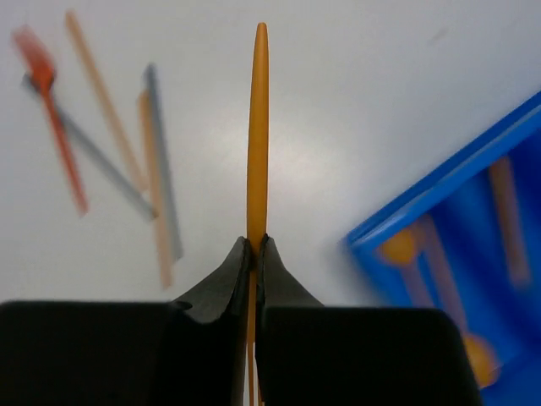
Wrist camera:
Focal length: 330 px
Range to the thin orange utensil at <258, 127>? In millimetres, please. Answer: The thin orange utensil at <258, 127> sits about 133 mm away.
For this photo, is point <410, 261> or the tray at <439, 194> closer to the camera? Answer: The tray at <439, 194>, I think.
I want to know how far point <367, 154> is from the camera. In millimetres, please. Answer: 320 mm from the camera.
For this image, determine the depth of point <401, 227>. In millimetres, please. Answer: Roughly 235 mm.
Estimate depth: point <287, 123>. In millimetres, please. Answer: I'd estimate 320 mm.
